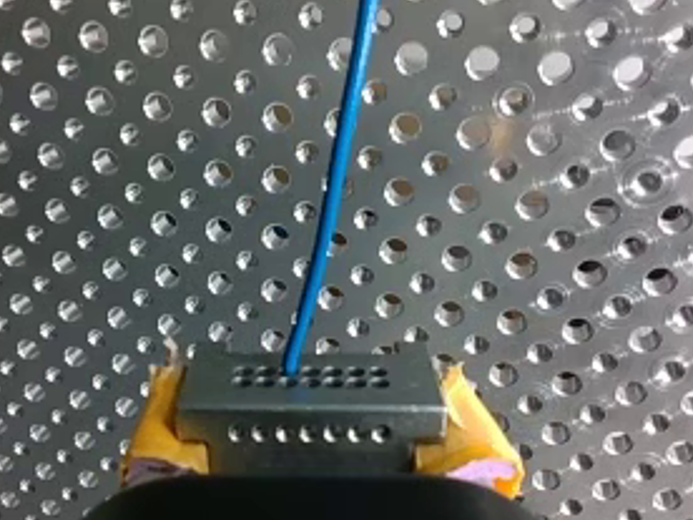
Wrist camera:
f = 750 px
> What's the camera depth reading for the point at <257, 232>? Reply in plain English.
Around 25.4 cm.
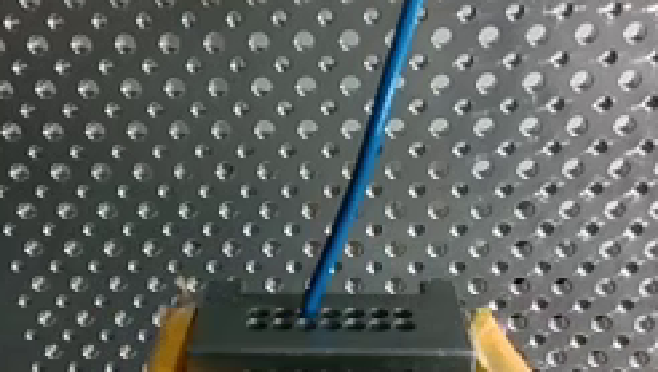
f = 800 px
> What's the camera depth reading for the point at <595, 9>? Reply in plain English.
Around 34.4 cm.
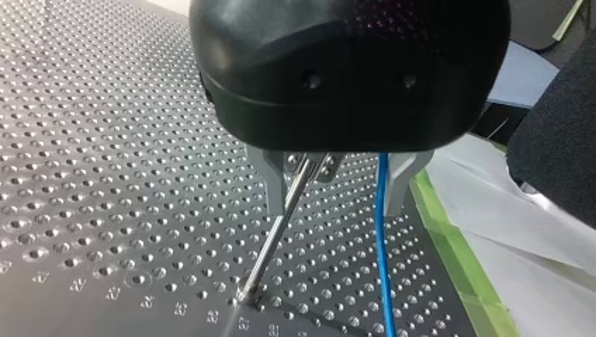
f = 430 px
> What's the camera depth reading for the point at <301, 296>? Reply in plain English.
Around 30.8 cm.
